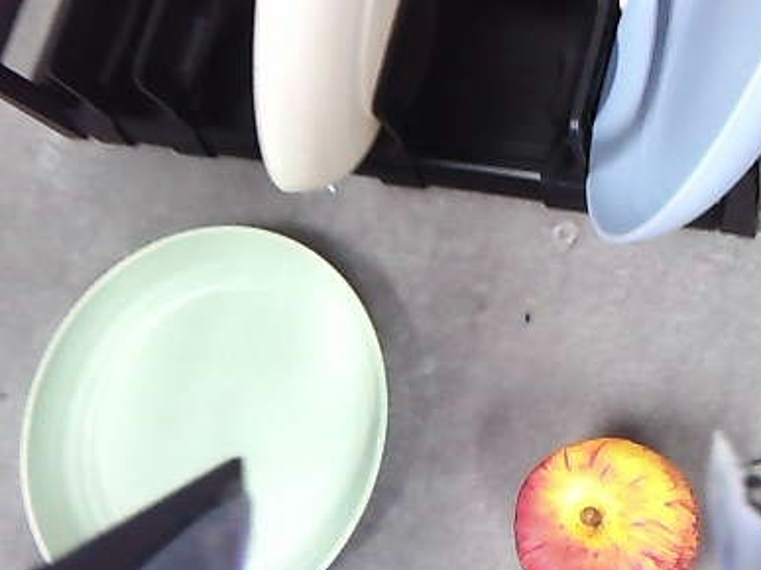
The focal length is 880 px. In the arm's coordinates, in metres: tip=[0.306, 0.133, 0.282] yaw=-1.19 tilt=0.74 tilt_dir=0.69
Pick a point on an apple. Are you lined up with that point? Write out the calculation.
Apple: pixel (610, 529)
Where the gripper would land if it went straight down: (631, 563)
Error right in the picture ≈ -0.008 m
Error up in the picture ≈ 0.013 m
Picture right, in the arm's axes = (cos(yaw), sin(yaw)) = (cos(-1.19), sin(-1.19)) = (0.372, -0.928)
Picture up, in the arm's axes = (-sin(yaw), cos(yaw)) = (0.928, 0.372)
Move = error right × picture right + error up × picture up = -0.008 × (0.372, -0.928) + 0.013 × (0.928, 0.372) = (0.009, 0.012) m
Goal = tip + move = (0.306, 0.133) + (0.009, 0.012) = (0.315, 0.145) m
Distance to move = √(0.009² + 0.012²) = 0.015 m
Lined up (within 0.02 m)? 0.015 < 0.02, so yes
